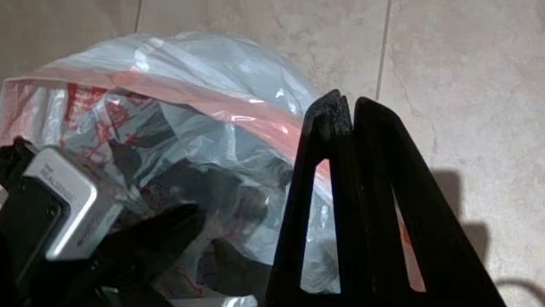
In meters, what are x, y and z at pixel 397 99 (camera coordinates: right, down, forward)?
(0.136, -0.058, 0.613)

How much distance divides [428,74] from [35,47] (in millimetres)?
496

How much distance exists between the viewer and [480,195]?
58.0 cm

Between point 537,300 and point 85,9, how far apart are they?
623 millimetres

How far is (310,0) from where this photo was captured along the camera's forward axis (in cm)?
64.7

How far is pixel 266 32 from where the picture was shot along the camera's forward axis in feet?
2.169

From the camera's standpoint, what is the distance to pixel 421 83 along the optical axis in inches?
23.82

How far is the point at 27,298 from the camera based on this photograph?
27.4 cm

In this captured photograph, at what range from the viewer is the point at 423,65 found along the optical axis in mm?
606

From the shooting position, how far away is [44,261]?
0.895 feet

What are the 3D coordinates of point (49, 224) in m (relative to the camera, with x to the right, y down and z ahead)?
(-0.100, 0.032, 0.267)

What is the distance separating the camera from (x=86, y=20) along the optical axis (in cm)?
73.2

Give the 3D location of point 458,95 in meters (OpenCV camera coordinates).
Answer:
(0.198, -0.061, 0.593)

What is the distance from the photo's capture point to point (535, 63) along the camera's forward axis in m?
0.574
